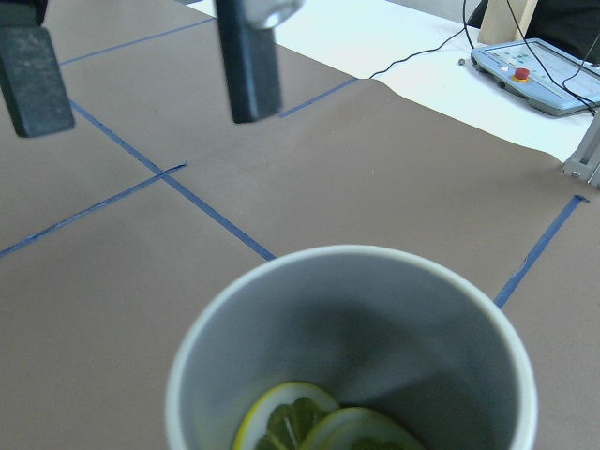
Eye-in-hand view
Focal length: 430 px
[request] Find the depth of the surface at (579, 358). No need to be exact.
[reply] I'd estimate 0.38 meters.
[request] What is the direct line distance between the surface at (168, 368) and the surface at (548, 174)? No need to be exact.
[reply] It comes to 0.52 meters.
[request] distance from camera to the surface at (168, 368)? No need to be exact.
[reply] That's 0.37 meters.
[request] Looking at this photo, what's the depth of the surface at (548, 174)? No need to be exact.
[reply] The depth is 0.58 meters.
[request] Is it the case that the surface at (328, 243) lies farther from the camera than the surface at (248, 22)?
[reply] Yep.
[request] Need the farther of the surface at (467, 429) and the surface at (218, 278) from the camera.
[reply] The surface at (218, 278) sits farther back.
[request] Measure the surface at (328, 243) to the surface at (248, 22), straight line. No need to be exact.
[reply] I'd say 0.39 meters.
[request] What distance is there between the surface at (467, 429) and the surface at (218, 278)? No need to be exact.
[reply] Best guess: 0.35 meters.
